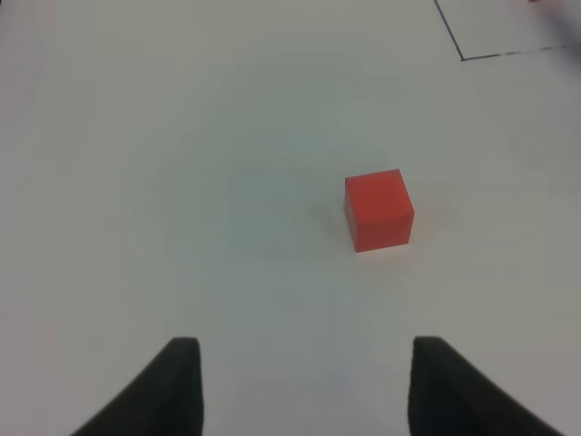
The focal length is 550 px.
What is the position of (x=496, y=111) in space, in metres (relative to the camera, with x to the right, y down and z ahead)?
(0.169, -0.093, 0.468)

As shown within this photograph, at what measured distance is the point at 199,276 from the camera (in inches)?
15.18

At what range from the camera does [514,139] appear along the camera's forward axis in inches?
17.65

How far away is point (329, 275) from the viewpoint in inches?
15.00

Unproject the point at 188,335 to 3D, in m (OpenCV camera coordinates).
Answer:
(-0.070, 0.074, 0.360)

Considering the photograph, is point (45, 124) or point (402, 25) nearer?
point (45, 124)

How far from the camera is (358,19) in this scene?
55.0cm

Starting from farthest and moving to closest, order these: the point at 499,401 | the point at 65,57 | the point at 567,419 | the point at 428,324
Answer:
the point at 65,57, the point at 428,324, the point at 567,419, the point at 499,401

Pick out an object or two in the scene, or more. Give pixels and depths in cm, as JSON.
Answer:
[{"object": "red cube", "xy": [379, 208], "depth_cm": 36.3}, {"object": "drawn rectangle", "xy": [463, 57], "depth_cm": 51.0}]

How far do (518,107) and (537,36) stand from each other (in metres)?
0.103

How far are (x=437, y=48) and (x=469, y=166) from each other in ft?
0.481

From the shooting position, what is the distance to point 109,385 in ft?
1.126

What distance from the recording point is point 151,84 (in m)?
0.505

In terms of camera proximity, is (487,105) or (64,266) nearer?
(64,266)

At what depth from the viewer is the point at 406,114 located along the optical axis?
47.0 centimetres

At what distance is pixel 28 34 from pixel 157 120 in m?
0.194

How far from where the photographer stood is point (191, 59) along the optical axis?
524mm

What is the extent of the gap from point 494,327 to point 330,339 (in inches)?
4.11
